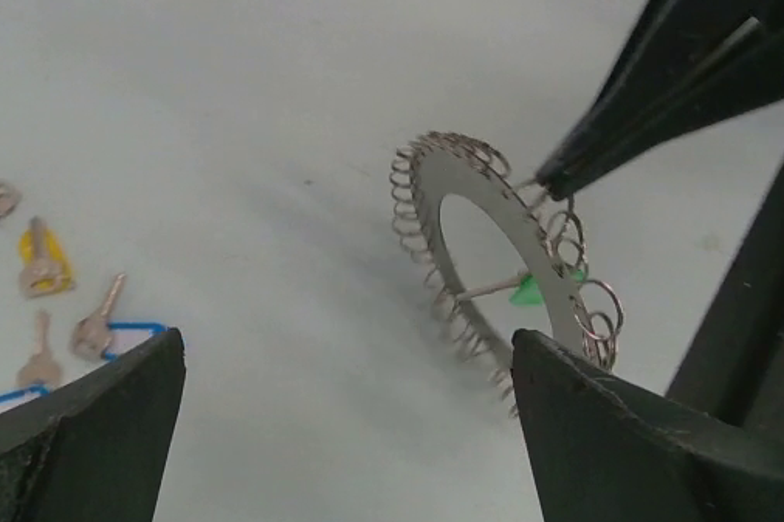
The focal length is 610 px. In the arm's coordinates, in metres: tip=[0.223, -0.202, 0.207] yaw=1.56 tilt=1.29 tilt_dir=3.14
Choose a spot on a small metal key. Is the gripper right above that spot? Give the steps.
Small metal key: pixel (42, 370)
Spot straight below the gripper: (356, 450)
Error right in the image ≈ -0.180 m
Error up in the image ≈ 0.043 m
Image right, in the arm's axes = (cos(yaw), sin(yaw)) = (cos(1.56), sin(1.56)) = (0.011, 1.000)
Image up, in the arm's axes = (-sin(yaw), cos(yaw)) = (-1.000, 0.011)
Move = error right · image right + error up · image up = -0.180 · (0.011, 1.000) + 0.043 · (-1.000, 0.011) = (-0.045, -0.180) m
Target = tip + move = (0.223, -0.202) + (-0.045, -0.180) = (0.178, -0.382) m
Length of the move = √((-0.045)² + (-0.180)²) = 0.186 m
Lined up (within 0.02 m)? 0.186 ≥ 0.02, so no
